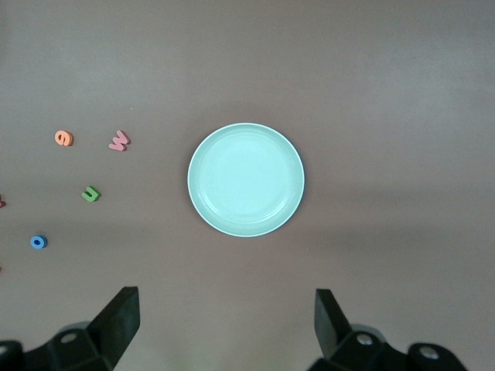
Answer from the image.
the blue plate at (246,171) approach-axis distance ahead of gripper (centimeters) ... 36.8
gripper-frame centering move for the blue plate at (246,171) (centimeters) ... right 0.9, up 4.3
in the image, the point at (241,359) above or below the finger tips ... below
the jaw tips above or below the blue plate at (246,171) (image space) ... below
